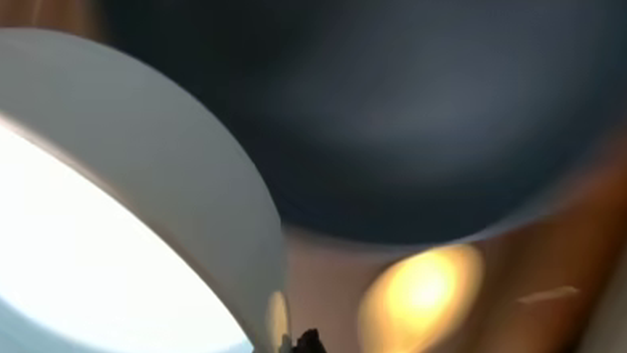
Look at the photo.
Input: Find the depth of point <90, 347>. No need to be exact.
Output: 14 centimeters
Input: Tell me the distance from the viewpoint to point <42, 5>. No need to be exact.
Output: 22 centimeters
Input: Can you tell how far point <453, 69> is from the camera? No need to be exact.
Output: 23 centimeters
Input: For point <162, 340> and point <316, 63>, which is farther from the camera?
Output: point <316, 63>
